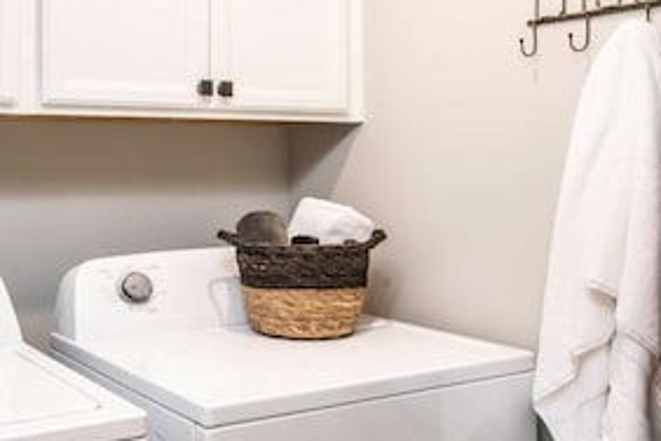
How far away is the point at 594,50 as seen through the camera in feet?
5.70

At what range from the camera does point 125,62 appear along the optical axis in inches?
74.7

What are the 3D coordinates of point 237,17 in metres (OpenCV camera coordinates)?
(-0.23, -0.49, 2.07)

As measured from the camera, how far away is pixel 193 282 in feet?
6.80

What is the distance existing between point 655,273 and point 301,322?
29.6 inches

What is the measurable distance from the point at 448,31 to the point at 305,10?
1.25ft

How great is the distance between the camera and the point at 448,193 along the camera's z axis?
207 centimetres

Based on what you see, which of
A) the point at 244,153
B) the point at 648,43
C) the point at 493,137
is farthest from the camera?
the point at 244,153

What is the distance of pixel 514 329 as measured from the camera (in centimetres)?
195

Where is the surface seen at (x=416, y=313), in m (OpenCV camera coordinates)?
(0.21, 0.23, 2.20)

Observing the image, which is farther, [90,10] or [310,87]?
[310,87]

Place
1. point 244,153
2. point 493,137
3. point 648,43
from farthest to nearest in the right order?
point 244,153
point 493,137
point 648,43

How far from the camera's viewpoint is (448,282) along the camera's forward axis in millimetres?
2093

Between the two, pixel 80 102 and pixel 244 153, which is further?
pixel 244 153

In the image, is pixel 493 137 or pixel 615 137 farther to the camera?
pixel 493 137

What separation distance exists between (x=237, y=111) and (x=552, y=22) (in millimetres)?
748

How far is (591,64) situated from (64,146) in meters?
1.29

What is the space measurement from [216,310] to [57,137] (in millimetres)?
611

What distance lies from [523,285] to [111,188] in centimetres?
108

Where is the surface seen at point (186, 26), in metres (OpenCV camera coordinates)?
(-0.34, -0.45, 1.99)

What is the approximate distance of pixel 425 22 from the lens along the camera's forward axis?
2.11m

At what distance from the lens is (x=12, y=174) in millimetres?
2117

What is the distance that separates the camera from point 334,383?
158 centimetres
